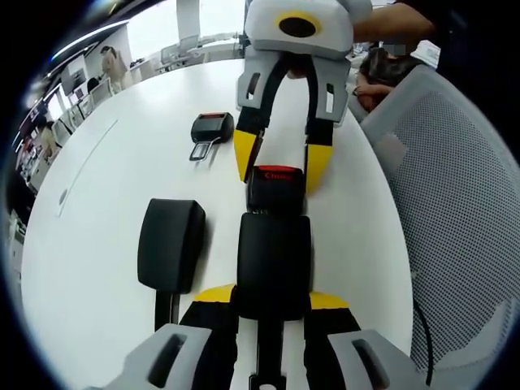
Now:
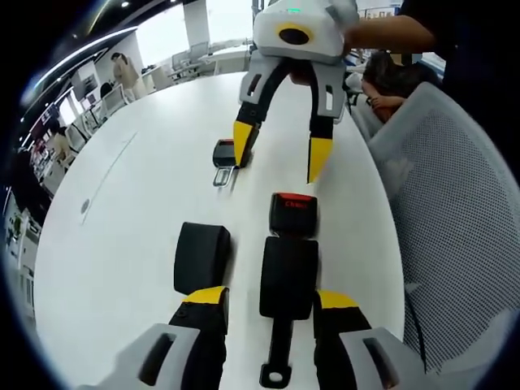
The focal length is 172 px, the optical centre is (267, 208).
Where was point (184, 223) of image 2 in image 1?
[152, 200]
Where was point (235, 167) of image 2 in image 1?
[214, 142]
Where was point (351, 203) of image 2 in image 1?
[345, 181]
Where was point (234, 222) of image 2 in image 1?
[210, 199]
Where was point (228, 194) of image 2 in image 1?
[206, 169]
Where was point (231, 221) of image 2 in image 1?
[206, 198]
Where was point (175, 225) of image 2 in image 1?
[146, 207]
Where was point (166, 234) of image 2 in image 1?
[136, 217]
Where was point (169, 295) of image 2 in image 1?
[137, 287]
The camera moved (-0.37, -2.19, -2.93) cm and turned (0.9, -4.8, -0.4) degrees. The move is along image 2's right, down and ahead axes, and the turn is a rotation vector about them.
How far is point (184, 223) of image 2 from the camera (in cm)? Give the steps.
In image 1: (152, 200)
Lens distortion: too large to triangulate
Estimated depth: about 16.8 cm
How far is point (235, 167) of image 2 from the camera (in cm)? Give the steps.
In image 1: (214, 142)
Lens distortion: too large to triangulate
Estimated depth: about 24.0 cm
